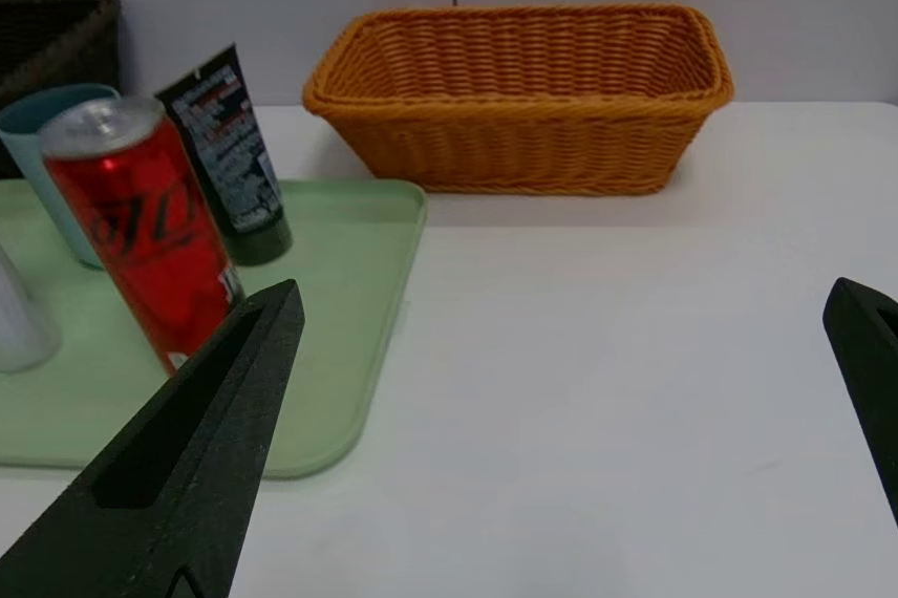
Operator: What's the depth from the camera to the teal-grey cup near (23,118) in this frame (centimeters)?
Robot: 42.5
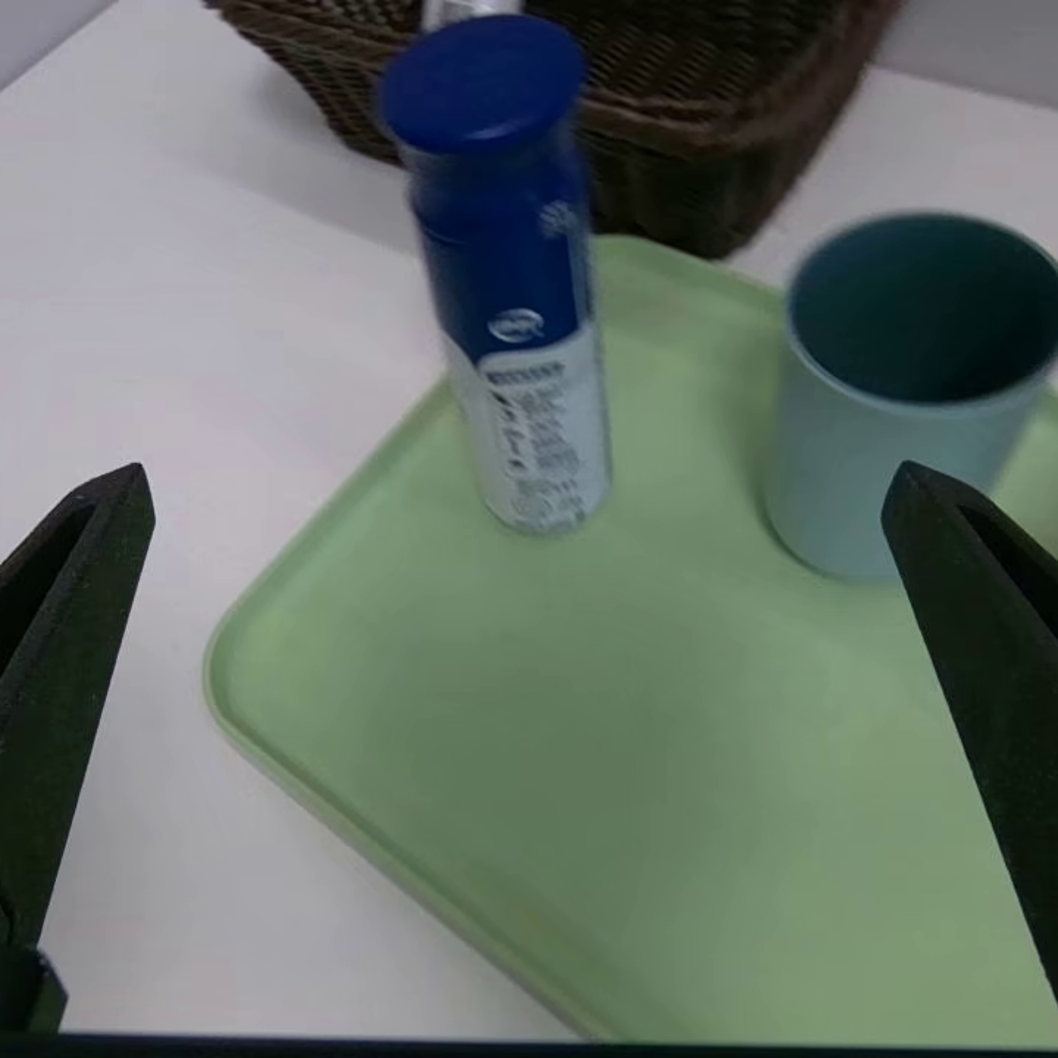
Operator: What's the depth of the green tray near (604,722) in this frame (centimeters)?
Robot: 31.7
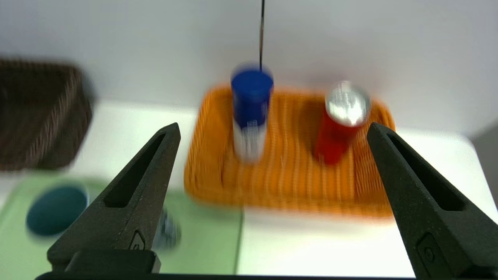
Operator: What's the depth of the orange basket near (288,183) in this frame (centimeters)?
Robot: 41.8
